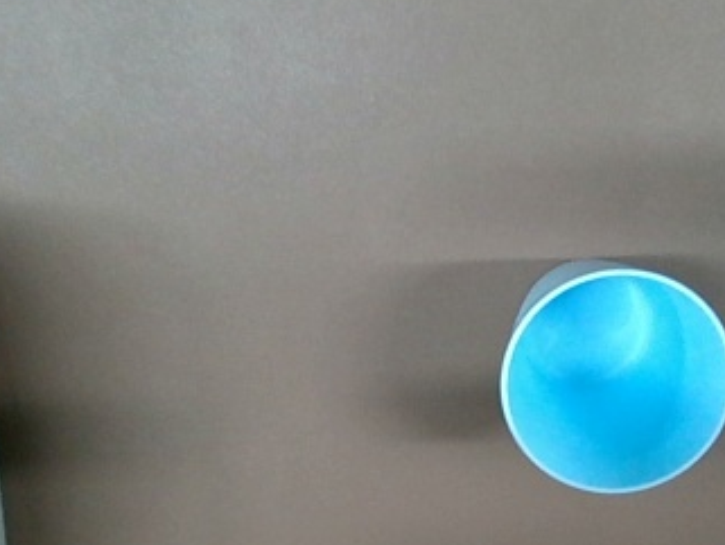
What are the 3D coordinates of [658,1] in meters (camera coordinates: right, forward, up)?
(0.112, 0.334, 0.102)

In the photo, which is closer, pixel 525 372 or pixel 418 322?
pixel 525 372

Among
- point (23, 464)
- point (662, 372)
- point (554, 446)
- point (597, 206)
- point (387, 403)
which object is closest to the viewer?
point (554, 446)

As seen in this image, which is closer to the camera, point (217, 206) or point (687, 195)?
point (687, 195)

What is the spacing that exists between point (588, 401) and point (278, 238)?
143 mm

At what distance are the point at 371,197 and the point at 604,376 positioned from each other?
0.121 meters

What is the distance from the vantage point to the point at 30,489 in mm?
402

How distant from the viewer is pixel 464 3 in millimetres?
343

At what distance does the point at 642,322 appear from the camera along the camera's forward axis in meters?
0.346

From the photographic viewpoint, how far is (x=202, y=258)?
0.373 meters

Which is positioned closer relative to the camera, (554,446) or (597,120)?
(554,446)

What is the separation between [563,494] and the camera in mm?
374

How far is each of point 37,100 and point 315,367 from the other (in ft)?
0.501

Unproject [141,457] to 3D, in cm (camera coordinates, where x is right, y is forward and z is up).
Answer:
(-9.8, 39.3, -8.3)

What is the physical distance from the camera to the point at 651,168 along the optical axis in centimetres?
34.5

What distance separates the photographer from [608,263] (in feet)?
1.138

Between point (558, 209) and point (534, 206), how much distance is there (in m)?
0.010

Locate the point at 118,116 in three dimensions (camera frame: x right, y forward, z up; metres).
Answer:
(-0.096, 0.367, 0.061)

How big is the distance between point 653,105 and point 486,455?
0.160 m

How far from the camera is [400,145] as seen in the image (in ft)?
1.166

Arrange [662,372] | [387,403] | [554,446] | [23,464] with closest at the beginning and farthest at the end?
1. [554,446]
2. [662,372]
3. [387,403]
4. [23,464]

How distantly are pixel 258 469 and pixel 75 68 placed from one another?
18.0cm

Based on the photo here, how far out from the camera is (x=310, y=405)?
0.380m
